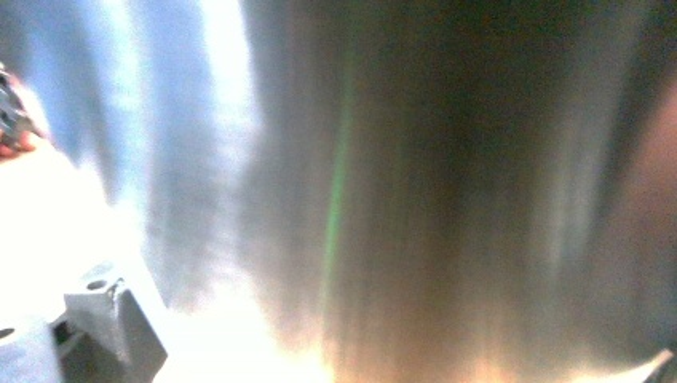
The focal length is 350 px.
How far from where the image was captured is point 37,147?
34.1cm

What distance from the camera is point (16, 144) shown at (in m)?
0.323

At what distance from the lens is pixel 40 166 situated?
0.321 m

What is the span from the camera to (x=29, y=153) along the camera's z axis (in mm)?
337

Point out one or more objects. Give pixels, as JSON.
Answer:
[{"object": "canister", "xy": [399, 174]}]

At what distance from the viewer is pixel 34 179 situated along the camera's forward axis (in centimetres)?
30.4

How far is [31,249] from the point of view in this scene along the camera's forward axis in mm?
236
